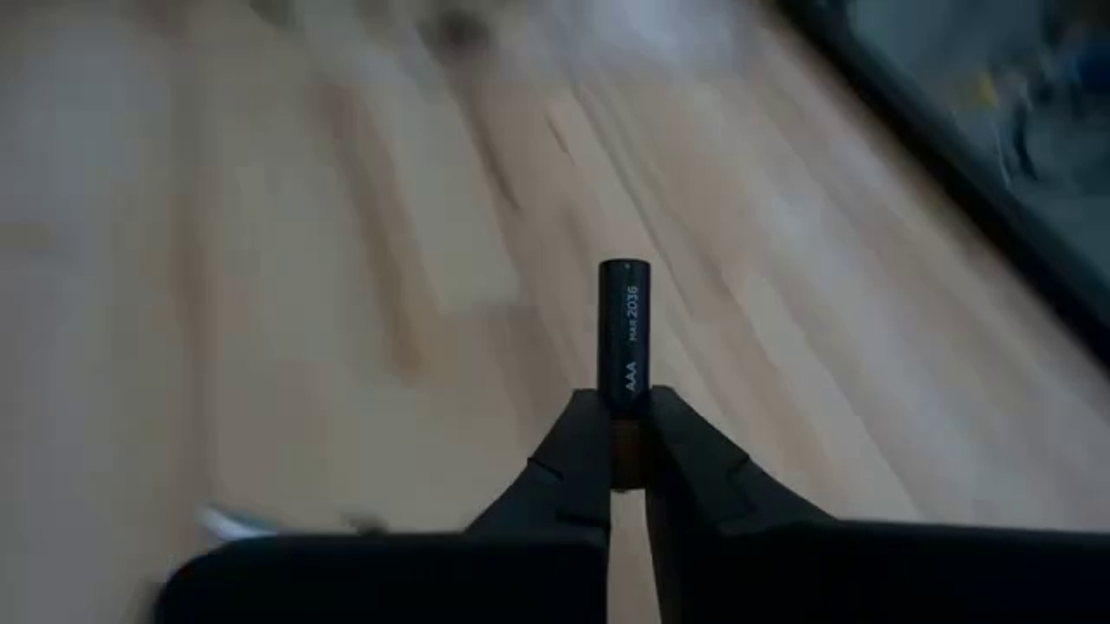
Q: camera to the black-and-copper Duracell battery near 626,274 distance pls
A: 10.6 cm
